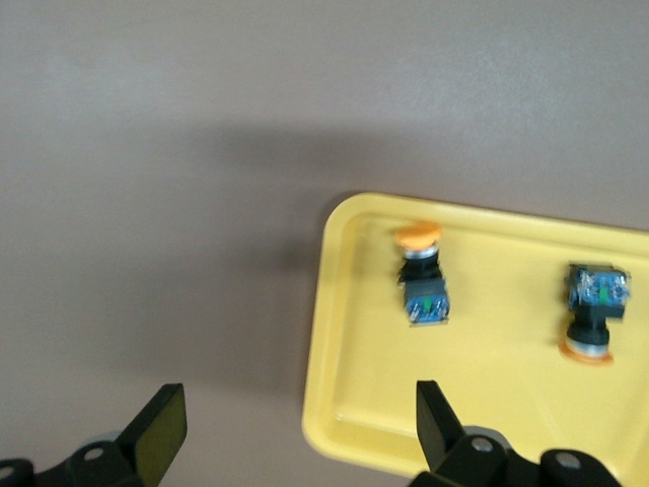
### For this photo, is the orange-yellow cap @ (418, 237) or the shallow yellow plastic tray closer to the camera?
orange-yellow cap

